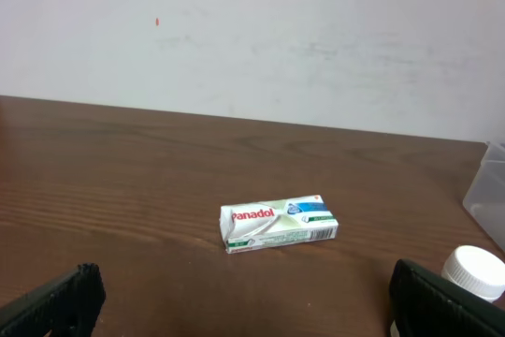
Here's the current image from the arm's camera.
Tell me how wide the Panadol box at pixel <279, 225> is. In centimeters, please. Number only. 5.0
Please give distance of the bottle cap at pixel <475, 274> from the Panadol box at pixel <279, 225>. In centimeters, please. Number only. 17.2
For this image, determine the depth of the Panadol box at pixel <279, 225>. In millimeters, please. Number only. 316
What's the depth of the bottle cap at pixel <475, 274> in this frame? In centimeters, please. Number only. 17.3
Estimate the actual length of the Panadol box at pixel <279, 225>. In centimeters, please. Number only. 12.5
